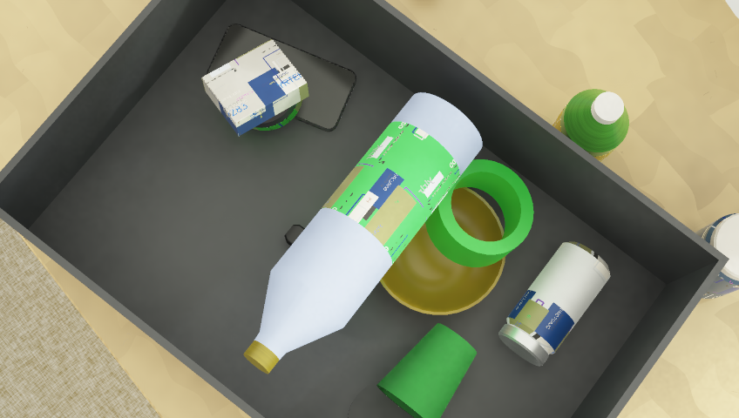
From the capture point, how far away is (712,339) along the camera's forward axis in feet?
4.28

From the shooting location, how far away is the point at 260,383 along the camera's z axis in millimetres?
1261

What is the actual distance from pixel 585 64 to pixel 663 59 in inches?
3.63

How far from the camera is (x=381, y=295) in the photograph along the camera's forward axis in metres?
1.29

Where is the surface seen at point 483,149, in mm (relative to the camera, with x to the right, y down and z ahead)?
(127, -67, 1329)

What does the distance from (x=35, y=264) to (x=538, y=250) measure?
0.94m

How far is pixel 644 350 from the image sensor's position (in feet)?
3.83

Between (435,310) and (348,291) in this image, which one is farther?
(435,310)

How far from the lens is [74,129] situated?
3.930 feet

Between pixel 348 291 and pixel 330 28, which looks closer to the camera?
pixel 348 291

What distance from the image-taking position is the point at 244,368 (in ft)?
4.15

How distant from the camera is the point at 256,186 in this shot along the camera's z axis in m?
1.30

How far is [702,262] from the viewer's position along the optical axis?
1.18 meters

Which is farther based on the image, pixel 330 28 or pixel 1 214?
pixel 330 28

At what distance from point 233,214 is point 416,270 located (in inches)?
8.19

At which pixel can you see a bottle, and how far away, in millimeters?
(364, 226), 1112 millimeters

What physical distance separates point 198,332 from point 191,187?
6.26 inches

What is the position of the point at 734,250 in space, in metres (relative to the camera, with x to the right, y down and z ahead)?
(0.366, 0.041, 1.190)
